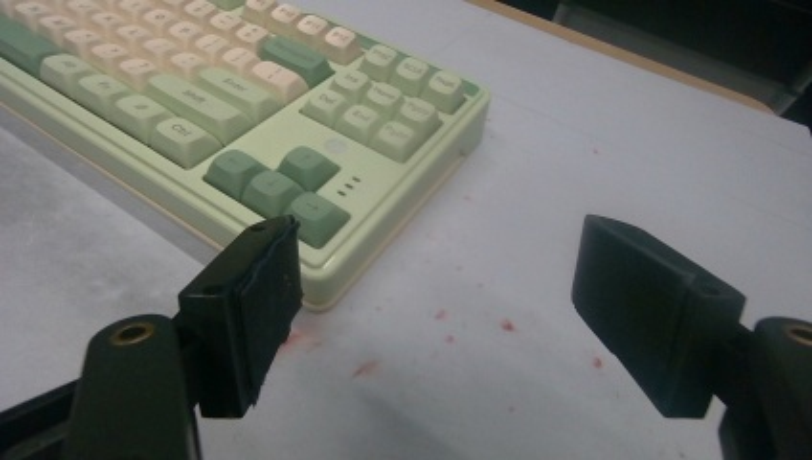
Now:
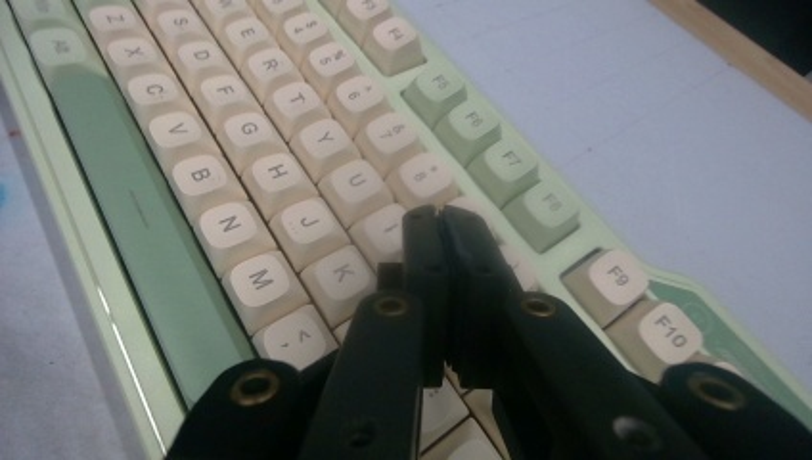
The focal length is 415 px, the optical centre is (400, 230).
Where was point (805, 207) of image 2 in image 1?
[427, 19]
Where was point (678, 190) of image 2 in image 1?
[349, 19]
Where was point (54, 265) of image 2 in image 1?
out of view
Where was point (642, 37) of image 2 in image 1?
out of view
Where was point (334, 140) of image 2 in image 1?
out of view
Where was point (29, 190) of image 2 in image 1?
out of view
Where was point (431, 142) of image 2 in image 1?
out of view
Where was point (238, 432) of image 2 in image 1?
on the gripper
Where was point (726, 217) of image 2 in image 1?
[378, 25]
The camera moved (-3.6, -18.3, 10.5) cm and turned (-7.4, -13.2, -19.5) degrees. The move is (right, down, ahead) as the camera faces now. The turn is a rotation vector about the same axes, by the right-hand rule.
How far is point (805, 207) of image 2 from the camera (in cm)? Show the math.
Match in image 1: (427, 19)
Lens distortion: small
With the camera's turn undone = (427, 19) rotated by (7.4, 13.2, 19.5) degrees = (622, -28)
Disparity in y = -28 − 207 = -235 px
Pixels from centre = -28 − 230 = -258 px
Depth = (focal length × move down − pixels from centre × move ahead) ÷ disparity = (415 × (-18.3) − (-258) × 10.5) ÷ (-235) = (-7594.5 − (-2709)) ÷ (-235) = -4885.5 ÷ (-235) = 20.8 cm
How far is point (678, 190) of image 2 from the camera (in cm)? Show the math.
Match in image 1: (349, 19)
Lens distortion: small
With the camera's turn undone = (349, 19) rotated by (7.4, 13.2, 19.5) degrees = (534, -46)
Disparity in y = -46 − 190 = -236 px
Pixels from centre = -46 − 230 = -276 px
Depth = (focal length × move down − pixels from centre × move ahead) ÷ disparity = (415 × (-18.3) − (-276) × 10.5) ÷ (-236) = (-7594.5 − (-2898)) ÷ (-236) = -4696.5 ÷ (-236) = 19.9 cm
